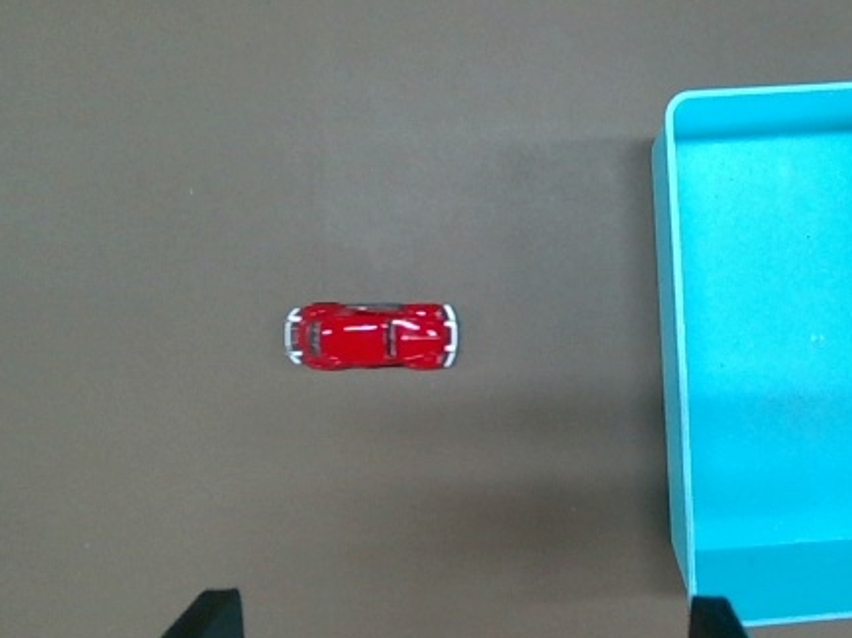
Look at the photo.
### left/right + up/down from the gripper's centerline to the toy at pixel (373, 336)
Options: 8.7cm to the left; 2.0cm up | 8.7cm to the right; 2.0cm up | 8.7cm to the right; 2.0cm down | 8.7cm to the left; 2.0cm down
8.7cm to the left; 2.0cm up

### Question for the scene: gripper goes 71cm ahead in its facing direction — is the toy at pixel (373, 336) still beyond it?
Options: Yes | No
No

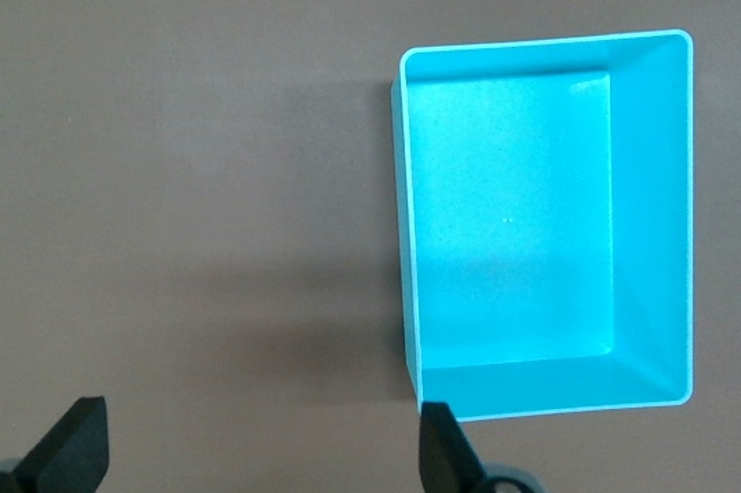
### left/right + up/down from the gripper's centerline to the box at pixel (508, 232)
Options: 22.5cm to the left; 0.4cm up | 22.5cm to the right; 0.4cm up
22.5cm to the right; 0.4cm up

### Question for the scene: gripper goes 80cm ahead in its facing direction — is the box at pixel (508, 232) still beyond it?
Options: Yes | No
No

